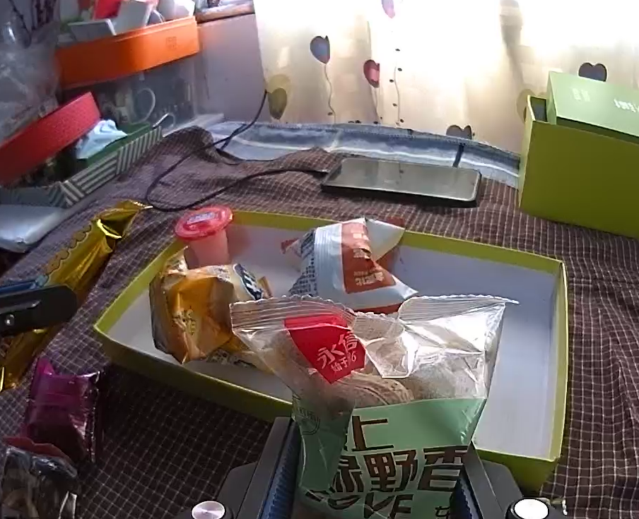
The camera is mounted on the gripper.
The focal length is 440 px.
<question>Report the point-to-point distance between the surface at <185, 219> and the surface at <214, 410>. A rough figure will do.</question>
<answer>16 cm</answer>
<question>Report the depth value at the surface at <225, 17>. A rough figure will do.</question>
<answer>76 cm</answer>
<question>The surface at <522, 181> — depth? A rough figure will do.</question>
<answer>39 cm</answer>
<question>The surface at <214, 410> — depth? A rough figure will do.</question>
<answer>23 cm</answer>
<question>Could you figure out which of the surface at <390, 260> and the surface at <75, 283> is farther away?</question>
<answer>the surface at <390, 260></answer>
<question>Estimate how far from the lens the surface at <18, 263> is. A rough figure will do.</question>
<answer>42 cm</answer>
<question>Distance of the surface at <185, 219> from the lens? A rough figure will do.</question>
<answer>33 cm</answer>
<question>Distance of the surface at <225, 17> relative to the surface at <522, 181>? A rough figure will do.</question>
<answer>67 cm</answer>
